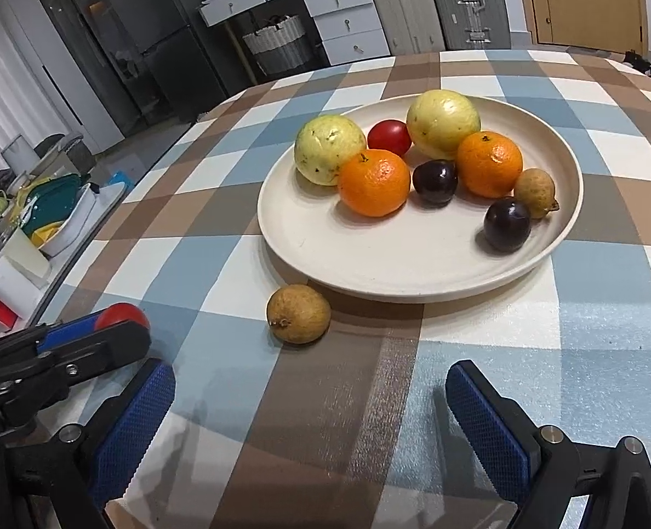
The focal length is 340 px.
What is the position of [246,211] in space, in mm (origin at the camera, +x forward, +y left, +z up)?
(256, 61, 42)

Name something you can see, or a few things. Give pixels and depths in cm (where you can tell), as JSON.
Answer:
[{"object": "small brown fruit", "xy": [298, 313], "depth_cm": 14.4}, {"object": "tomato", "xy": [123, 316]}, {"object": "cream plate", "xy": [404, 269], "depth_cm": 16.8}]

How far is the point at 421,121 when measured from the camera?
0.619 feet

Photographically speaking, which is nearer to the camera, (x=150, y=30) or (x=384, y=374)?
(x=384, y=374)

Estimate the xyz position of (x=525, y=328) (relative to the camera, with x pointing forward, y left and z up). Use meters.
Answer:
(0.129, -0.089, -0.028)

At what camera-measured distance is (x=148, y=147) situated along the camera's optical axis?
88.33 inches

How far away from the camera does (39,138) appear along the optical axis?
2261mm

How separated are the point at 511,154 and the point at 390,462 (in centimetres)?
16.2

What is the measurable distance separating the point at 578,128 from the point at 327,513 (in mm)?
314

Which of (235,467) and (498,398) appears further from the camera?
(235,467)

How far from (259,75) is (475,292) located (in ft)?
7.458

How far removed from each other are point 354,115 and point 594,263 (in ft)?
0.681

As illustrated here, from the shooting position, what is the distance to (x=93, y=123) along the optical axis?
246.4 centimetres

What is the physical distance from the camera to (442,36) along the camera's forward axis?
1.349 meters

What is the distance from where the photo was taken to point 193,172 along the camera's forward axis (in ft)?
1.138

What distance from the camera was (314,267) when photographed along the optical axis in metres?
0.176

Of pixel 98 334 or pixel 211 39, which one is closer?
pixel 98 334

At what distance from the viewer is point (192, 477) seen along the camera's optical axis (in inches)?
5.00
